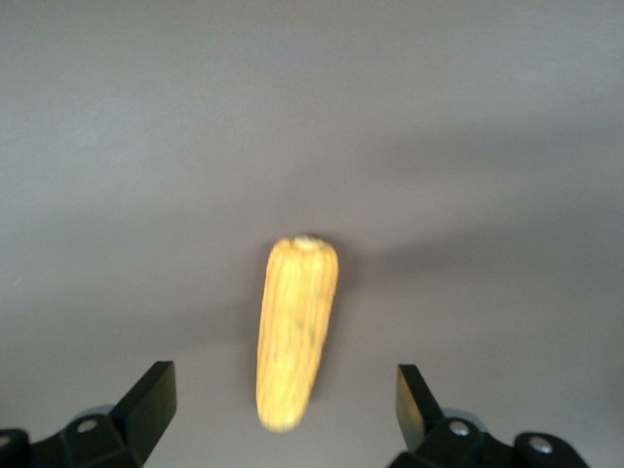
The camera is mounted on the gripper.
Q: Estimate depth: the corn.
A: around 25.5 centimeters
Q: What's the minimum gripper opening that fits around the corn?
A: around 4.9 centimeters
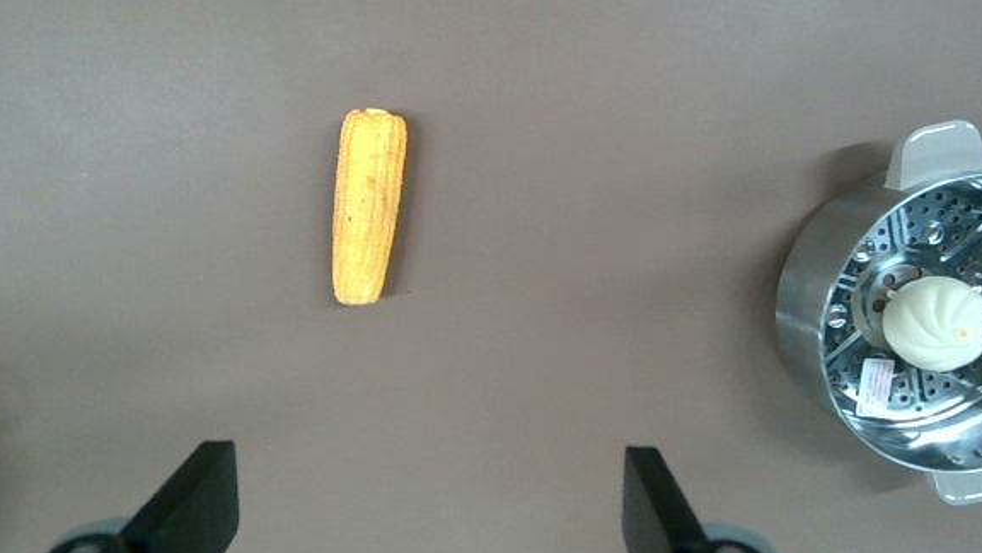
Q: Estimate depth: the corn.
A: around 50.0 centimeters
